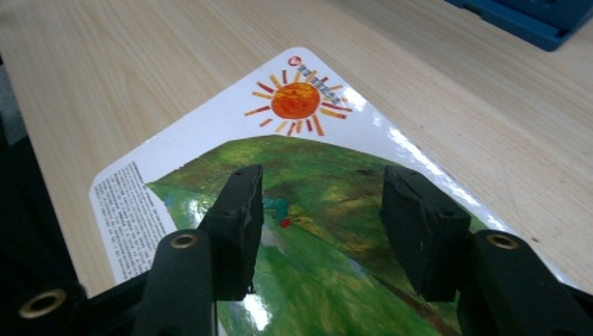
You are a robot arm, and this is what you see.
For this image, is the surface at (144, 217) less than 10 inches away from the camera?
yes
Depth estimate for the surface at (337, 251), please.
4.3 inches
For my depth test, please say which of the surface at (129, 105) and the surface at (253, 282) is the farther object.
the surface at (129, 105)
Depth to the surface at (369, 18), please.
6.8 inches
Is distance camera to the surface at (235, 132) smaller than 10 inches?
yes
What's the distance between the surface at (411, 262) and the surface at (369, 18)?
5.7 inches
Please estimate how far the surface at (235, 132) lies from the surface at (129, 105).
2.9 inches
